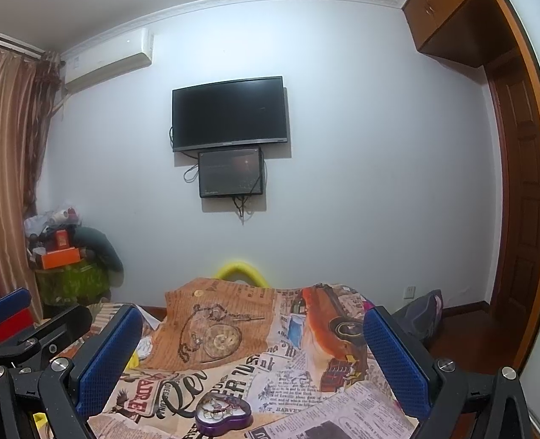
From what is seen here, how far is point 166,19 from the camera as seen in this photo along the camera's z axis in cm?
152.3

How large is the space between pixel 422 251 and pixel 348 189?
70.7cm

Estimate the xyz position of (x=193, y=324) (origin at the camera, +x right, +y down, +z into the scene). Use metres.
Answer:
(-0.246, 0.339, 0.778)

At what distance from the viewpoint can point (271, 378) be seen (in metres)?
0.492

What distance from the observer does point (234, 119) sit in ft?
4.982

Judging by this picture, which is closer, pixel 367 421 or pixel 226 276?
pixel 367 421

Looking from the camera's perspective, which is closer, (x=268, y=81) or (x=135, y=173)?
(x=268, y=81)

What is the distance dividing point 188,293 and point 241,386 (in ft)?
1.591

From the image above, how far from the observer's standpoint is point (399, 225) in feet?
5.281

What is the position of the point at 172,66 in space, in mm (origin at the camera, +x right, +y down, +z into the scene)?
(-677, -1124, 1572)

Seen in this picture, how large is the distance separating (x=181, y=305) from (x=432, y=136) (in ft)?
6.072

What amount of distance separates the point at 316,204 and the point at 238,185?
491mm

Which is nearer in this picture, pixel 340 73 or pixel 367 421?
pixel 367 421

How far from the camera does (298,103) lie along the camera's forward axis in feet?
5.134

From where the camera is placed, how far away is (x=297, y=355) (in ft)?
2.032

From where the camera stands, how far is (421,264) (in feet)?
5.342

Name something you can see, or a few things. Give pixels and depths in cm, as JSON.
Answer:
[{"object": "cloth", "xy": [344, 413], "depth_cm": 36.5}]

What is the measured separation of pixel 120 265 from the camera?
1.684 metres
